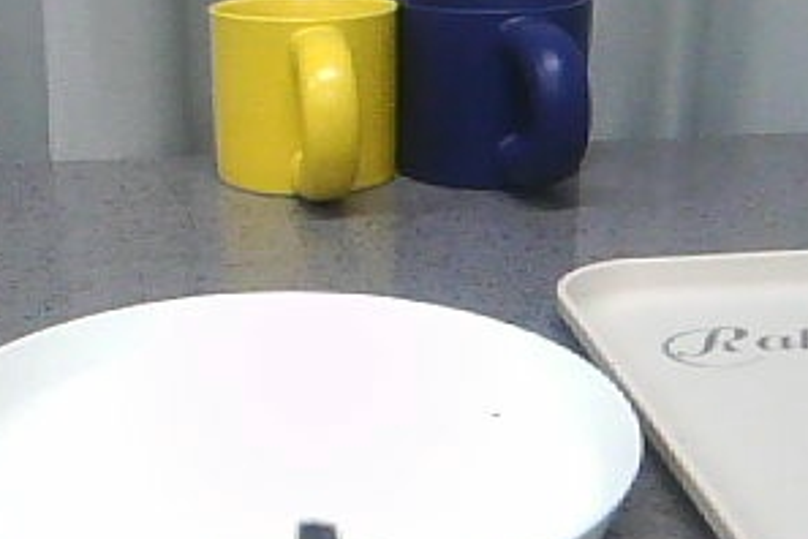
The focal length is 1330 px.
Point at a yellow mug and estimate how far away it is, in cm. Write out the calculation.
Pixel: (300, 61)
Edges: (213, 96), (395, 96)
Apparent size = 395 − 213 = 182 px
Actual size ≈ 8.5 cm
Distance = focal length × actual size / apparent size = 1330 × 8.5 / 182 = 62.1 cm
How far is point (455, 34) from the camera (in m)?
0.592
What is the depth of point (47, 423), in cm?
38.1
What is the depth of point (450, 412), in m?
0.382
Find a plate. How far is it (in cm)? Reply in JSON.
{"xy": [126, 450], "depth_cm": 36.8}
